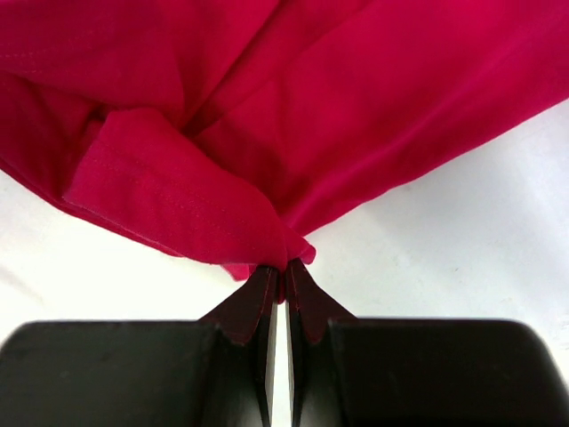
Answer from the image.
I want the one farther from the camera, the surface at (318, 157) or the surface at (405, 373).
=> I'd go with the surface at (318, 157).
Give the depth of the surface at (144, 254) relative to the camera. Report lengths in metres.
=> 0.257 m.
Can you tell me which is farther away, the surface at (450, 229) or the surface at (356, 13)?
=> That's the surface at (450, 229).
